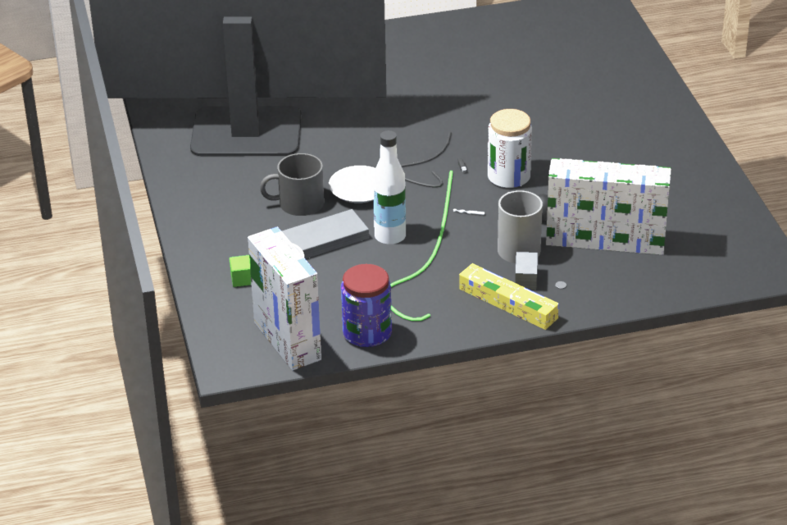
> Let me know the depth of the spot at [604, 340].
Roughly 479 cm.
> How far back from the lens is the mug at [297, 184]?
Roughly 385 cm.
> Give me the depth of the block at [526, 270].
Roughly 369 cm.
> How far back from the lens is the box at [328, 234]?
Roughly 381 cm.
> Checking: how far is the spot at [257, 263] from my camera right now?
Roughly 352 cm.
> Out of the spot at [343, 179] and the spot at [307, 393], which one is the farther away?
The spot at [307, 393].
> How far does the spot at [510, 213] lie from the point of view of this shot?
Roughly 379 cm.
